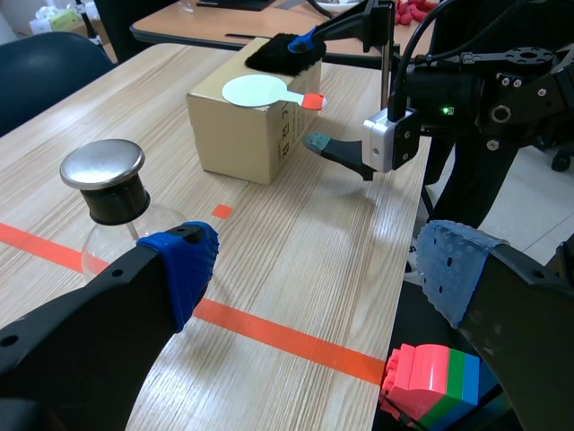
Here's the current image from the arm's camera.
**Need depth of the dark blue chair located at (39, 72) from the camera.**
59.0 centimeters

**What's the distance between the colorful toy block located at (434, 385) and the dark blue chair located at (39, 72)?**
72.8 centimeters

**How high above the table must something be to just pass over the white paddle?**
10.5 centimeters

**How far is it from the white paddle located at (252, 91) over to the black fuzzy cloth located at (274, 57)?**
7.0 centimeters

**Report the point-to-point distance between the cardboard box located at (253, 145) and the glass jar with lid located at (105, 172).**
20.1 centimeters

